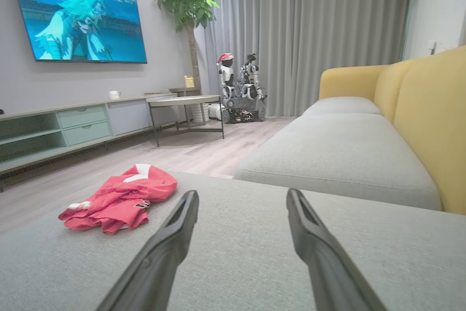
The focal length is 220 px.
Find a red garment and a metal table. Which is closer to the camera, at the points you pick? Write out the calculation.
Red garment: at (120, 201), depth ≈ 39.8 cm
Metal table: at (185, 102), depth ≈ 218.7 cm
Compare the depths: 39.8 < 218.7
Answer: red garment
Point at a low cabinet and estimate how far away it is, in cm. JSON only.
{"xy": [42, 130], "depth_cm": 177.3}
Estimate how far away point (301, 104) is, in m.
3.628
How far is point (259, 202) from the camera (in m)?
0.396
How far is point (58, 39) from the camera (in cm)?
188.4
